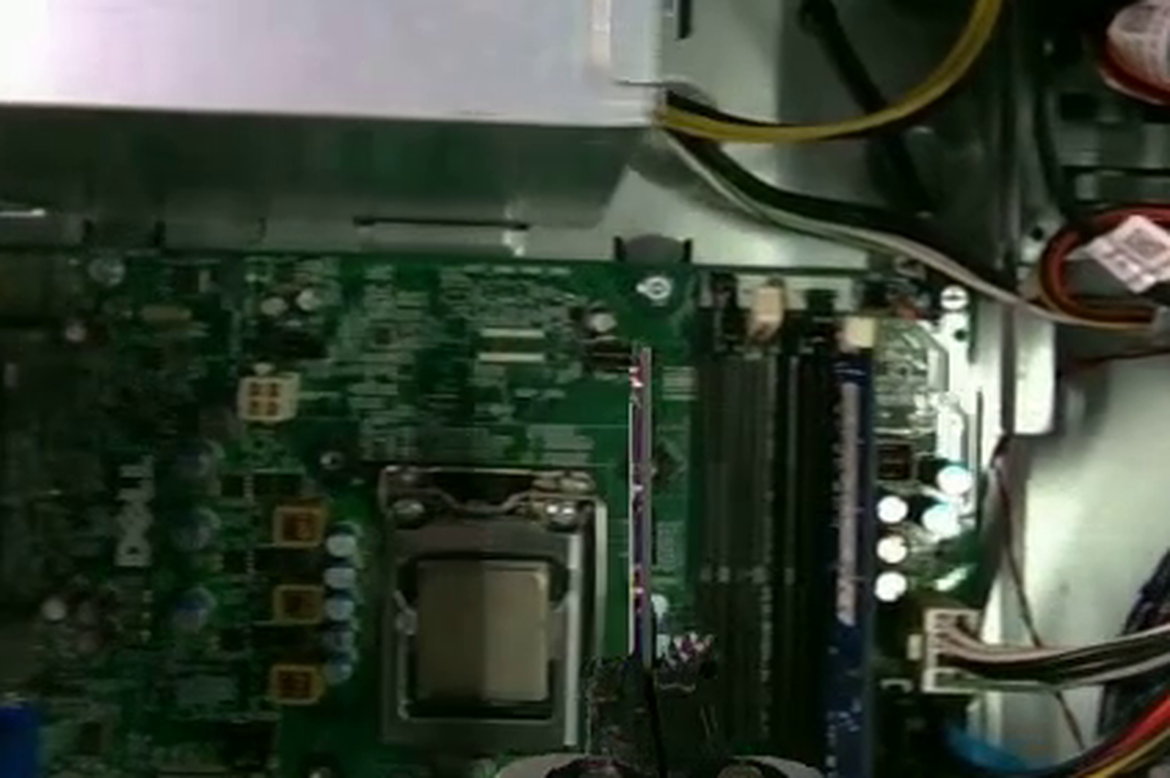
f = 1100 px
* **the CPU socket width:** 2 inches.
* **distance camera to the motherboard:** 10 inches.
